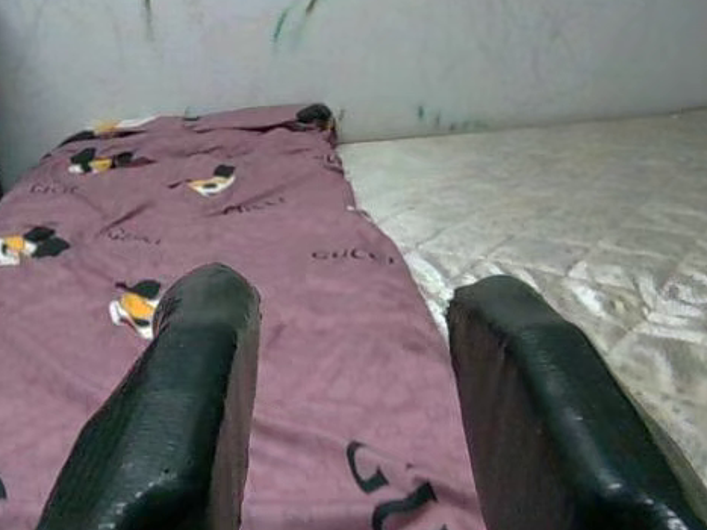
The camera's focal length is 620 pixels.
the spot at pixel (669, 277) depth value: 28in
estimated depth of the spot at pixel (311, 31): 53in
depth to the spot at pixel (586, 174): 43in
the spot at pixel (61, 171) depth value: 46in
